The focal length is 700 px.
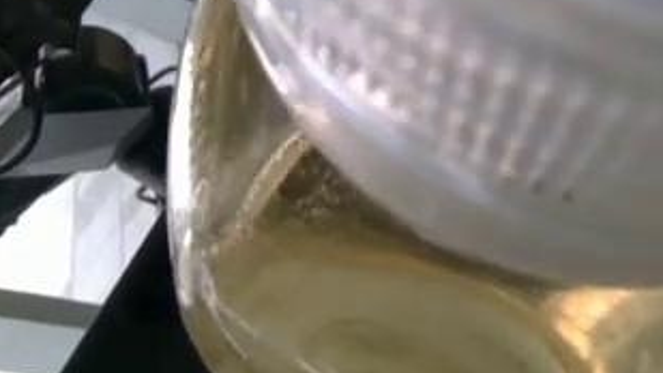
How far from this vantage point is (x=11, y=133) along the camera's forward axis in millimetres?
534

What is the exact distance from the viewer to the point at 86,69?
0.546 m

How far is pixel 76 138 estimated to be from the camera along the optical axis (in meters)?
0.547

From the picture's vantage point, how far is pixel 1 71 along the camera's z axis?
531 millimetres

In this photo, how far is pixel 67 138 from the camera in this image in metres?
0.544
